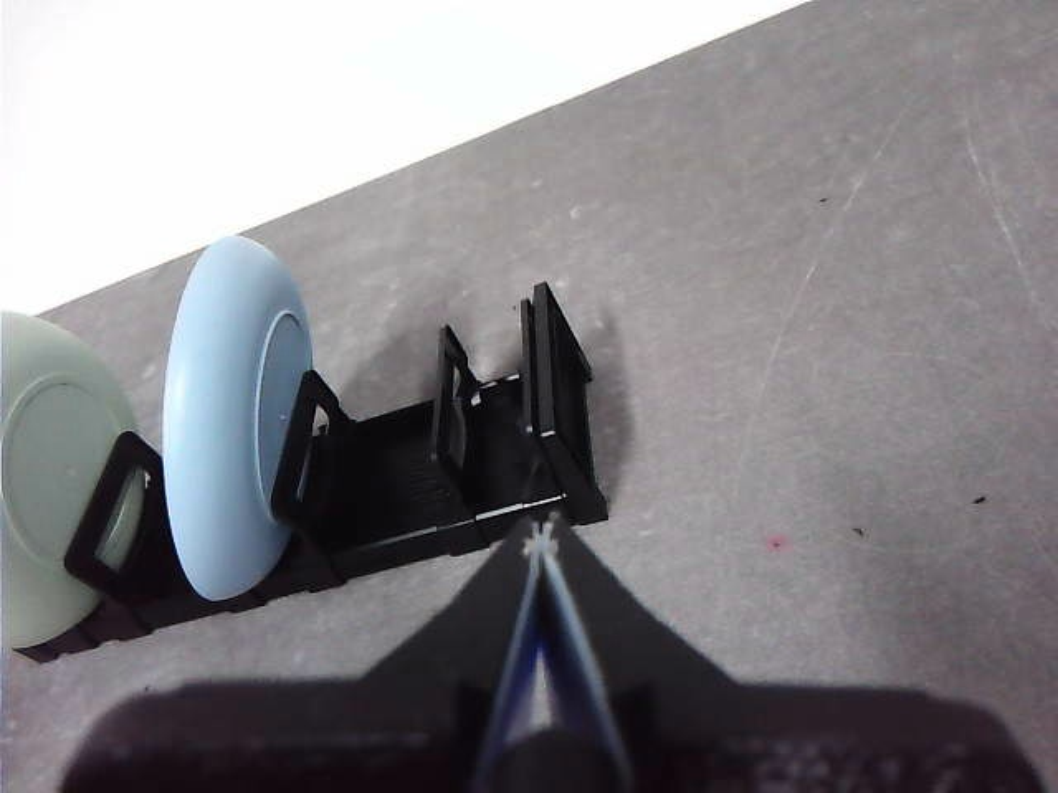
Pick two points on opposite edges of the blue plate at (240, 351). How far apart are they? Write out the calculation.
True size ≈ 18.1 cm
Edges: (208, 598), (255, 243)
Size in pixels = √((255 - 208)² + (598 - 243)²) = 358 px
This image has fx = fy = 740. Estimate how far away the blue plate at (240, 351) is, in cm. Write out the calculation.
Depth = focal length × true size / size in pixels = 740 × 18.1 / 358 = 37.4 cm
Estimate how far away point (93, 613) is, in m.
0.467
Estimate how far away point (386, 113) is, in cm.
74.5
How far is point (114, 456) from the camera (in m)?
0.483
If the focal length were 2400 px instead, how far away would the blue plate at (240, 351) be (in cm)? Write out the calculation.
Depth = focal length × true size / size in pixels = 2400 × 18.1 / 358 = 121.3 cm
